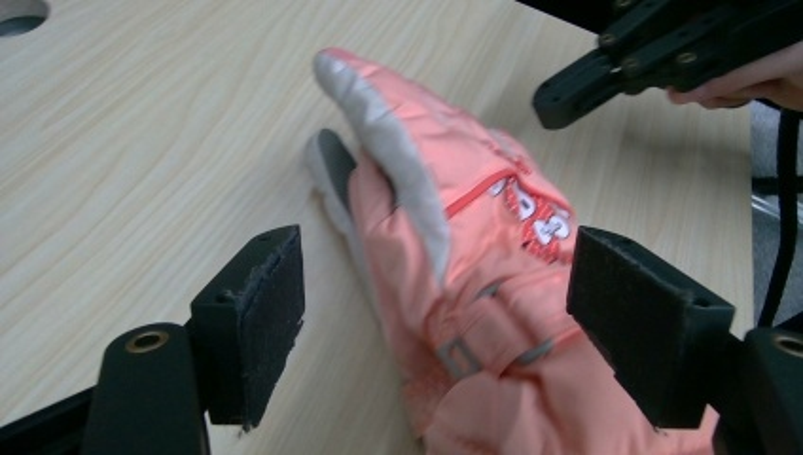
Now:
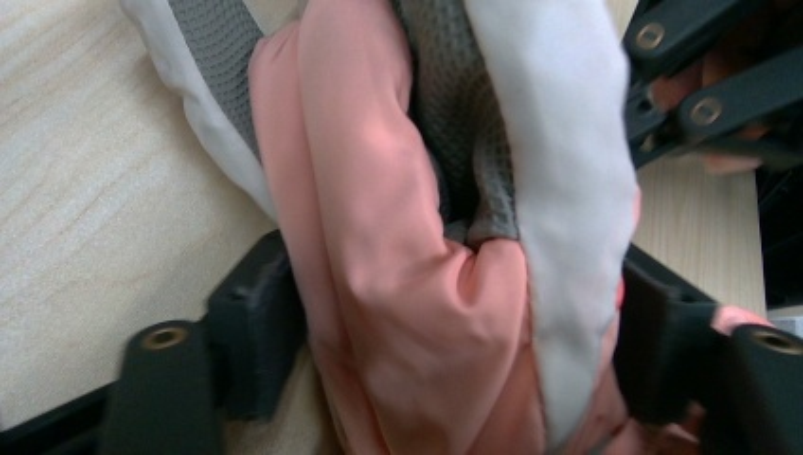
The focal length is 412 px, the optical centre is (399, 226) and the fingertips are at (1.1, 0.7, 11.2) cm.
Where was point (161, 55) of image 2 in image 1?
[316, 182]
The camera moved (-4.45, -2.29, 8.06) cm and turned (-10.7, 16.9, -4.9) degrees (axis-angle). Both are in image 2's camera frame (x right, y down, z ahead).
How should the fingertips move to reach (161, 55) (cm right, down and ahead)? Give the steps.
Match in image 1: (316, 182)
Lens distortion: small, but there's too little parallax to triangulate reliably
Depth ≈ 7.9 cm
Right of the camera = (x - centre x) * depth / focal length = (161 - 399) * 7.9 / 412 = -4.6 cm
Down from the camera = (y - centre y) * depth / focal length = (55 - 226) * 7.9 / 412 = -3.3 cm
Offset = (right, down, depth) - fingertips = (-4.6, -3.3, 7.9) - (1.1, 0.7, 11.2) = (-5.7, -4.0, -3.3) cm
Between the fingers? no
